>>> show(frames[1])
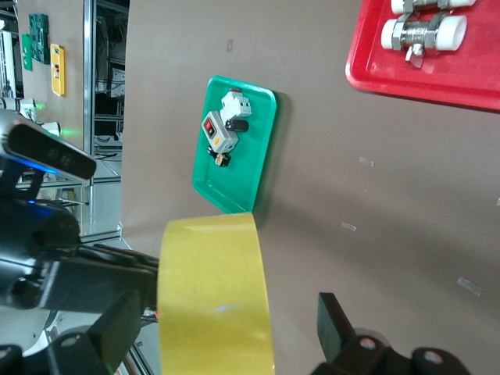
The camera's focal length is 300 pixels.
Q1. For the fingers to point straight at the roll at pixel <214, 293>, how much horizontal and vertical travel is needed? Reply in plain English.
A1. Before approaching the roll at pixel <214, 293>, the arm must first move 0.6 centimeters to the left and 1.6 centimeters up.

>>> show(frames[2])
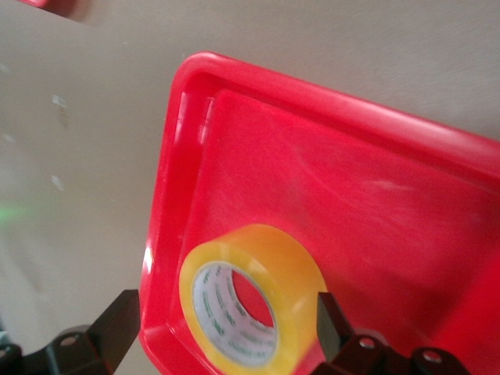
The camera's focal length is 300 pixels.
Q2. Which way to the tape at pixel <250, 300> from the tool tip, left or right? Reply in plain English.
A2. Relative to the end effector, the tape at pixel <250, 300> falls on the right.

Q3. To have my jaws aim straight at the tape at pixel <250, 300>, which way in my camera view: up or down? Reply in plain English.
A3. Judging by the wrist camera, the tool tip reaches alignment with the tape at pixel <250, 300> by moving down.

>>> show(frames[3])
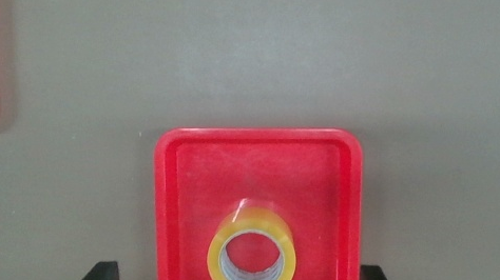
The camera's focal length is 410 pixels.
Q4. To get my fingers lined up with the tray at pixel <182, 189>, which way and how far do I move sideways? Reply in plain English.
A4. The off-center distance of the tray at pixel <182, 189> from the gripper centerline is 10.4 centimeters to the left.

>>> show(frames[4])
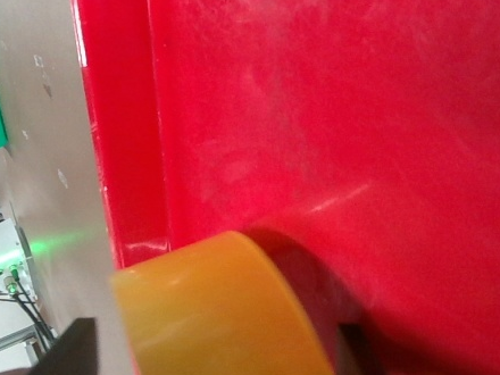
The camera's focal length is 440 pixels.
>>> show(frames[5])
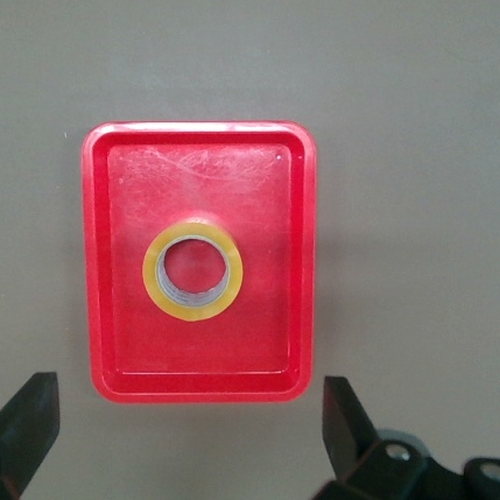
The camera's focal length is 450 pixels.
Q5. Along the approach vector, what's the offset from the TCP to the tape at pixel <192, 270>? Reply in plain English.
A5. In the pointing direction, the distance still to close between the jaws and the tape at pixel <192, 270> is 38.9 centimeters.

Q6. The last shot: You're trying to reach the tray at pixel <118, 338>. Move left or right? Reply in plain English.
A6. The tray at pixel <118, 338> lies to the gripper's left.

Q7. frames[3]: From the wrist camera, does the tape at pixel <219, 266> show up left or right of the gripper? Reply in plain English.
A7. To center on the tape at pixel <219, 266>, the arm must translate left.

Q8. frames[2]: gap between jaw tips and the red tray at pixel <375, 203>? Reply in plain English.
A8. The red tray at pixel <375, 203> lies roughly 10.7 centimeters from the fingertips.

